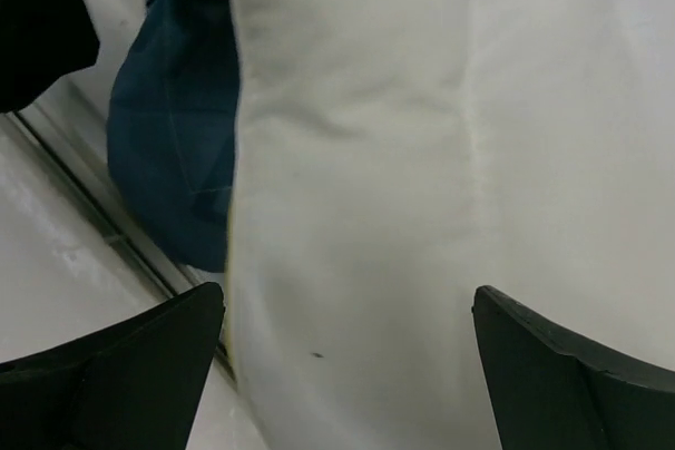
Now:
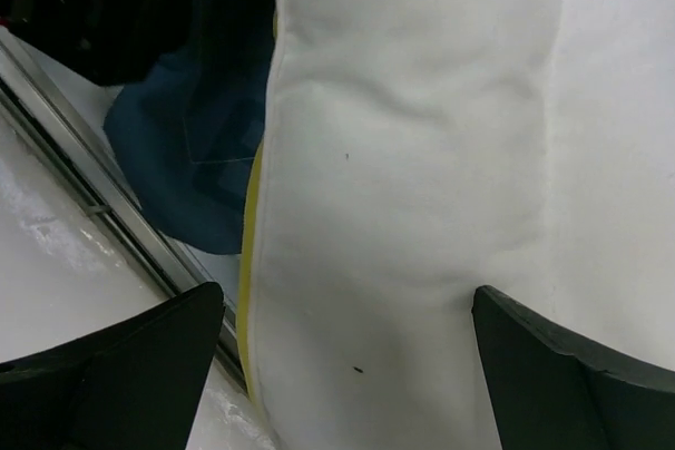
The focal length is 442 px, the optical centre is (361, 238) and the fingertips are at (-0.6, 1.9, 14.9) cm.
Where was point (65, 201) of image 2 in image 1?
[89, 232]
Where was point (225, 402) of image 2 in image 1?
[229, 403]
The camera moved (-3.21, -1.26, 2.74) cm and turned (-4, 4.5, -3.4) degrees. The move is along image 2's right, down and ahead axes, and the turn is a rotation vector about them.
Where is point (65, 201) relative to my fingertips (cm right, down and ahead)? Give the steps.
In image 1: (89, 232)
Lens distortion: small
Without the rotation = (89, 232) rotated by (4, -4.5, 3.4) degrees = (39, 182)
Disparity in x = 39 − 65 = -26 px
Pixels from centre = 39 − 361 = -322 px
Depth = (focal length × move right − pixels from centre × move ahead) / disparity = (442 × (-3.21) − (-322) × 2.74) / (-26) = (-1418.82 − (-882.28)) / (-26) = -536.54 / (-26) = 20.6 cm
Right of the camera ≈ -13.9 cm
Down from the camera ≈ -1.8 cm
From the fingertips = (right, down, depth) − fingertips = (-13.9, -1.8, 20.6) − (-0.6, 1.9, 14.9) = (-13.3, -3.7, 5.7) cm
Between the fingers? no
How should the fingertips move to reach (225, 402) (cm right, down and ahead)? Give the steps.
In image 1: (229, 403)
Lens distortion: small
Without the rotation = (229, 403) rotated by (4, -4.5, 3.4) degrees = (185, 364)
Disparity in x = 185 − 225 = -40 px
Pixels from centre = 185 − 361 = -176 px
Depth = (focal length × move right − pixels from centre × move ahead) / disparity = (442 × (-3.21) − (-176) × 2.74) / (-40) = (-1418.82 − (-482.24)) / (-40) = -936.58 / (-40) = 23.4 cm
Right of the camera = (x − centre x) × depth / focal length = (225 − 361) × 23.4 / 442 = -7.2 cm
Down from the camera = (y − centre y) × depth / focal length = (402 − 238) × 23.4 / 442 = 8.7 cm
From the fingertips = (right, down, depth) − fingertips = (-7.2, 8.7, 23.4) − (-0.6, 1.9, 14.9) = (-6.6, 6.8, 8.5) cm
Between the fingers? no
